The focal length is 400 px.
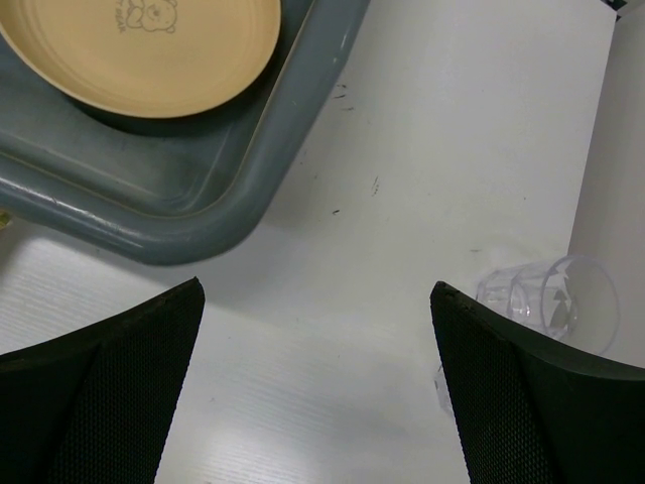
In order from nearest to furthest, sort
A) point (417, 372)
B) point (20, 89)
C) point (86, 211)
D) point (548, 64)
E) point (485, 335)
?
point (485, 335)
point (86, 211)
point (20, 89)
point (417, 372)
point (548, 64)

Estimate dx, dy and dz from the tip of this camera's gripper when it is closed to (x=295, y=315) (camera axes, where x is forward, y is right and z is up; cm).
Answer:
(17.8, -2.4, -4.4)

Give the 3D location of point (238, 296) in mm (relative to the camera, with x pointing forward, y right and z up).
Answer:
(315, -74, -46)

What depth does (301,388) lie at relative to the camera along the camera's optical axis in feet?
1.054

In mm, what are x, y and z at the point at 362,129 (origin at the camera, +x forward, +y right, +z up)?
(368, 29, 102)

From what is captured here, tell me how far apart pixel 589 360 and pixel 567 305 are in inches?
15.59

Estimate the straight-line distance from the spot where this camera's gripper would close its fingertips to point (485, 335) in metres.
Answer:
0.069

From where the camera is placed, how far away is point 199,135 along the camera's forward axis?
31.2cm

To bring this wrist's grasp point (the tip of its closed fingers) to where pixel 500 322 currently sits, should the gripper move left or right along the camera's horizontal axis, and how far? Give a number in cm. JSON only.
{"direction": "right", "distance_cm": 5.0}

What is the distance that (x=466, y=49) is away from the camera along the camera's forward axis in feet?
1.378

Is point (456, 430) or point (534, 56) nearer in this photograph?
point (456, 430)

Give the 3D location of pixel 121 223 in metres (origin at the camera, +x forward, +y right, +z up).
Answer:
(0.159, -0.085, 0.006)

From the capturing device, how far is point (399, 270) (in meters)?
0.362

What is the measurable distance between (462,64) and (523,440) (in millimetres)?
419

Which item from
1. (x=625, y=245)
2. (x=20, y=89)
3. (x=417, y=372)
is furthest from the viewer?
(x=625, y=245)

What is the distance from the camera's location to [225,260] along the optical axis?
0.315 metres

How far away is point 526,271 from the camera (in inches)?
15.67

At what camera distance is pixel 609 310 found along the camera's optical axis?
0.398 m

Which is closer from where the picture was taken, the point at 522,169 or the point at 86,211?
the point at 86,211

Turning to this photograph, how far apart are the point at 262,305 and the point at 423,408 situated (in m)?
0.173

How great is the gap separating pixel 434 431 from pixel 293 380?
140 mm

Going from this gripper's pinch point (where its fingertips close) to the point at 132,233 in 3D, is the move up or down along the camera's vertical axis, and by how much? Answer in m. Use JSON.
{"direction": "up", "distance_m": 0.021}

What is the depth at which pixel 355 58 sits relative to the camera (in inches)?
14.78

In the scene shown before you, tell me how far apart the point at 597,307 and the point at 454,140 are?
22.9cm

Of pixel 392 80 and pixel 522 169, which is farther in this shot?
pixel 522 169

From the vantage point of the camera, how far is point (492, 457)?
0.302 ft

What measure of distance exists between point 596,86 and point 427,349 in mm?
388
